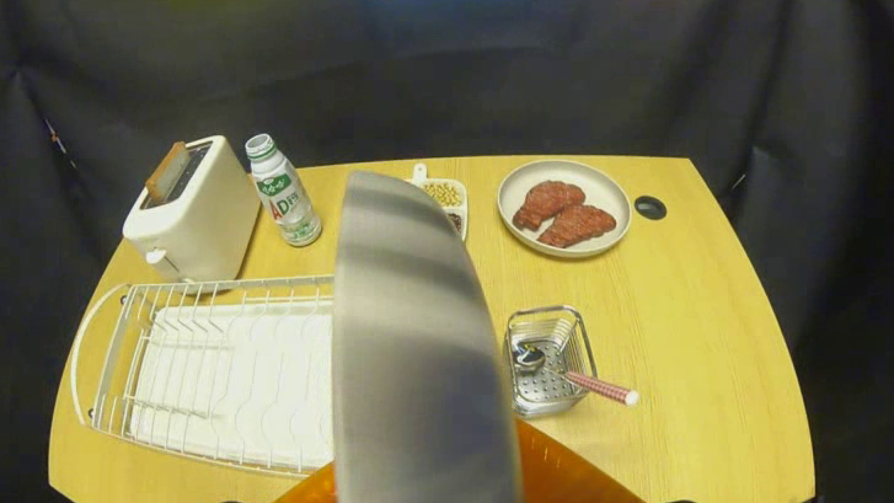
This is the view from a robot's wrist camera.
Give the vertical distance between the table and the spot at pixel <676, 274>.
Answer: 0 millimeters.
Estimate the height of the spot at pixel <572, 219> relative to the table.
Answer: 20 millimeters.
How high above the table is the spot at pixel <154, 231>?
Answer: 159 millimeters.
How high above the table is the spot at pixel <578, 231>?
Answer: 18 millimeters.
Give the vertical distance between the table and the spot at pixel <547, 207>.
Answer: 21 millimeters.
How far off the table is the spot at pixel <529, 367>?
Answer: 20 millimeters.
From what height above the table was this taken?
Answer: 419 millimeters.
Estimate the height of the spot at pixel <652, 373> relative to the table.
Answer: 0 millimeters.
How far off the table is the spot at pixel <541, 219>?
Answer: 17 millimeters.
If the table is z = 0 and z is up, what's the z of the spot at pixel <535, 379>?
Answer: 17 millimeters.
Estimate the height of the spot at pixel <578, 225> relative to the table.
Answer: 20 millimeters.
